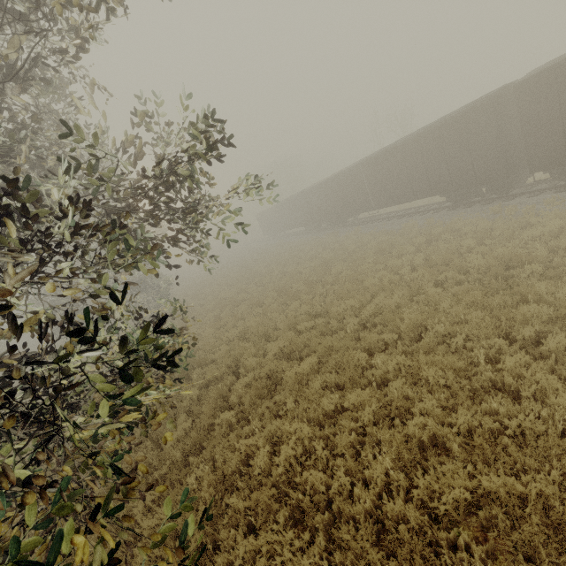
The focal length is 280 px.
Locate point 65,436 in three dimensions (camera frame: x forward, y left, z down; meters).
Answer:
(2.68, 2.07, 1.46)

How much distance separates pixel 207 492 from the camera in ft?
17.0

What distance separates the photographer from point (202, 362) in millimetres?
11195

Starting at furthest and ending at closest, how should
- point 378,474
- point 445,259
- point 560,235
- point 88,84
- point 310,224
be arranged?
point 310,224, point 445,259, point 560,235, point 88,84, point 378,474

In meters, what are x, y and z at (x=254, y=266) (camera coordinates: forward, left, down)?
(29.33, 2.98, -1.70)

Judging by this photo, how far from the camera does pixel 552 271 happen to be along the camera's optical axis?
7410mm

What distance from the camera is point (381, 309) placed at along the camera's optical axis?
9492mm

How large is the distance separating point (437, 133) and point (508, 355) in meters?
14.0

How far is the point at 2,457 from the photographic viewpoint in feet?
5.69

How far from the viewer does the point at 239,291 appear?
811 inches

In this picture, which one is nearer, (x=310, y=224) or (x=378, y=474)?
(x=378, y=474)

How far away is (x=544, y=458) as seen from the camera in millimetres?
3832

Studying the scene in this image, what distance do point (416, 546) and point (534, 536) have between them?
4.03 feet

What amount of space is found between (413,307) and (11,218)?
359 inches

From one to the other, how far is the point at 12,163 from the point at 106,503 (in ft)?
21.6

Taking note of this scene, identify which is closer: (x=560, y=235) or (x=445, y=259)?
(x=560, y=235)

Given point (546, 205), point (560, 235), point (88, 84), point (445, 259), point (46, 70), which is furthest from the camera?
point (546, 205)

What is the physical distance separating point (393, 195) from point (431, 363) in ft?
53.2

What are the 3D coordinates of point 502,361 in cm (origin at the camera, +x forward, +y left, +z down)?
(572, -444, 158)

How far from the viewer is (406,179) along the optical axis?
707 inches

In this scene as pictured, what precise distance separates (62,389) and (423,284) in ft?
33.4

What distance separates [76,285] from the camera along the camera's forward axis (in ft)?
12.3

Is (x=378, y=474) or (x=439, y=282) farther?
(x=439, y=282)
